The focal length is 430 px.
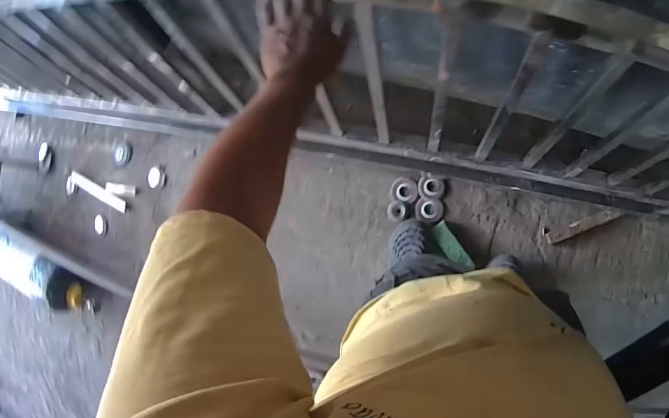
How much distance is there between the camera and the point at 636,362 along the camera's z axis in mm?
360

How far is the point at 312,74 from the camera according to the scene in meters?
0.48

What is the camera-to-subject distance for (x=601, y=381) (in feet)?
0.87

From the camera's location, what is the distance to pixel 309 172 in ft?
4.20

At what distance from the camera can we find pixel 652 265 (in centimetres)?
109.8

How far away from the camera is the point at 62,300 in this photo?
4.267 ft

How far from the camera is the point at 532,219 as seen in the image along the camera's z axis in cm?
118.9

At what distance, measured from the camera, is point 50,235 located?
136.8cm

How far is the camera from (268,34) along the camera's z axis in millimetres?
484
